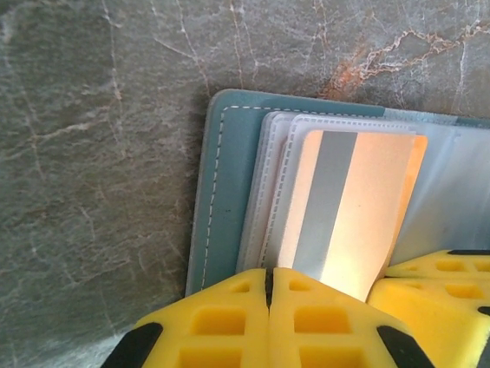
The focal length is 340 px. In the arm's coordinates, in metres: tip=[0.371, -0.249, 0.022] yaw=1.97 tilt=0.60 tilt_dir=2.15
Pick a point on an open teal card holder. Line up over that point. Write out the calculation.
Open teal card holder: pixel (218, 194)
Spot straight below the gripper: (247, 265)
Offset right in the picture: about -0.009 m
Offset up in the picture: about 0.028 m
Picture right, in the arm's axes = (cos(yaw), sin(yaw)) = (cos(1.97), sin(1.97)) = (-0.389, 0.921)
Picture up, in the arm's axes = (-sin(yaw), cos(yaw)) = (-0.921, -0.389)
Move = offset right * picture right + offset up * picture up = -0.009 * (-0.389, 0.921) + 0.028 * (-0.921, -0.389) = (-0.022, -0.019) m
New position = tip + move = (0.371, -0.249) + (-0.022, -0.019) = (0.349, -0.268) m
Length of the move = sqrt((-0.022)^2 + (-0.019)^2) = 0.029 m
Already lined up (within 0.02 m)? 0.029 >= 0.02, so no
